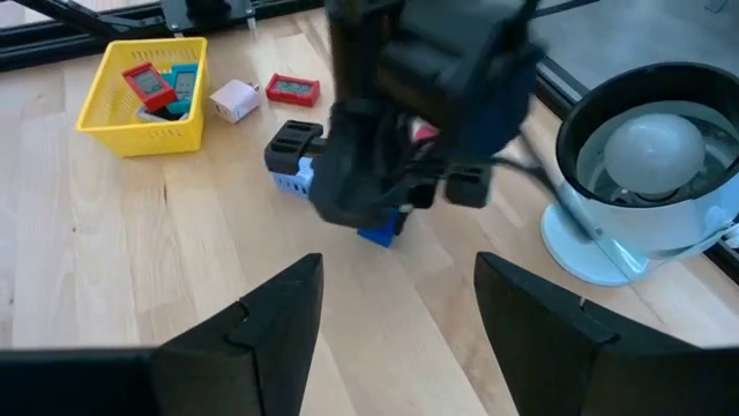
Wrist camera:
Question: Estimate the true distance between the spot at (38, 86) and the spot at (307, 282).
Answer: Around 59.9 cm.

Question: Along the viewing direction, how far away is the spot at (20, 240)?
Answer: Around 35.9 cm.

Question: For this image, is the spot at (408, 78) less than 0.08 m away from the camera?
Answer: No.

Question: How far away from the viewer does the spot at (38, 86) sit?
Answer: Around 48.3 cm.

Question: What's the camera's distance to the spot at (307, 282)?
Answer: Around 8.5 cm.

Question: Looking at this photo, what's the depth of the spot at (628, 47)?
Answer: Around 208.6 cm.

